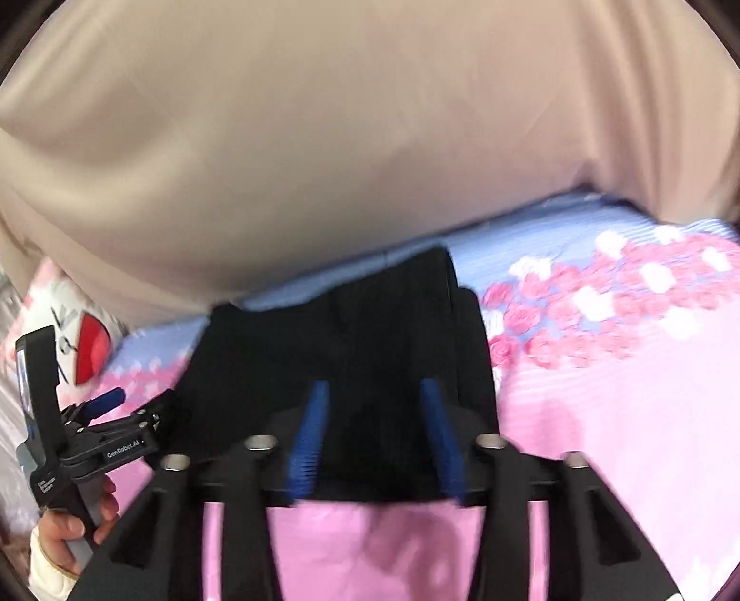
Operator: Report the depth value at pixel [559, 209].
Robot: 28.7 centimeters.
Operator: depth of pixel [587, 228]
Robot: 25.7 centimeters.
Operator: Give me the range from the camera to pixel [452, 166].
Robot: 22.7 centimeters.
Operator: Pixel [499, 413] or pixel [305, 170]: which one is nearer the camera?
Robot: Pixel [499, 413].
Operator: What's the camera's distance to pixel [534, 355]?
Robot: 19.3 centimeters.
